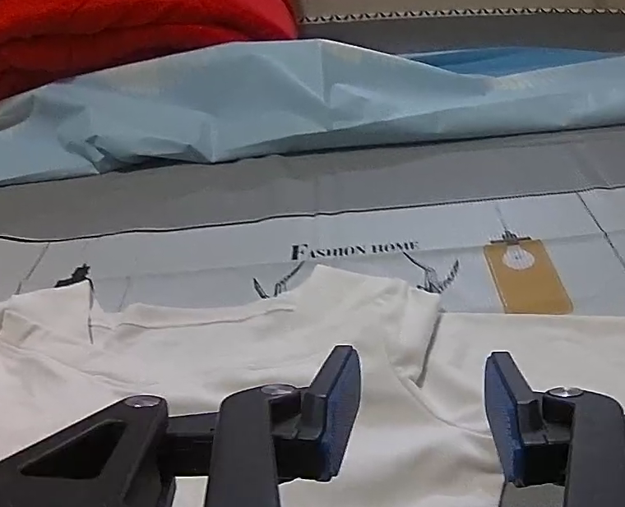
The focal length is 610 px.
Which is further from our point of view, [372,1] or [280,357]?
[372,1]

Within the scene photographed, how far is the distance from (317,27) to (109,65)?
551 millimetres

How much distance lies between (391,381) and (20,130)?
0.742 metres

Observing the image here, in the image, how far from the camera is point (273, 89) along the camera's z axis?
78.9 centimetres

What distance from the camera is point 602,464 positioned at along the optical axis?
70 millimetres

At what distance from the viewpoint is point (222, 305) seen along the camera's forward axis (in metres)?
0.554

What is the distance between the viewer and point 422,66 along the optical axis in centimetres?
83.2

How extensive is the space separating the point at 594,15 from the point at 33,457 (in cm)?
141.9

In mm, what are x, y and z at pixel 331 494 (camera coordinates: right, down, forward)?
(8, 151, 370)

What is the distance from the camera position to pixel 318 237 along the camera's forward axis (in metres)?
0.627

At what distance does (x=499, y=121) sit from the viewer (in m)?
0.765

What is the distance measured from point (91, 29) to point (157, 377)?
0.566 metres

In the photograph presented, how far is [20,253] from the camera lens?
0.676 metres

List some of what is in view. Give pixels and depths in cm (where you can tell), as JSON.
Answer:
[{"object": "patterned bed sheet", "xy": [594, 179], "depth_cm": 64.6}, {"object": "small white shirt", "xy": [282, 376]}]

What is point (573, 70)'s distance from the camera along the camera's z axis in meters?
0.889

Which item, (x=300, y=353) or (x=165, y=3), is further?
(x=165, y=3)

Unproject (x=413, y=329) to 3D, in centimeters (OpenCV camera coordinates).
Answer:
(7.8, 6.0, 48.0)
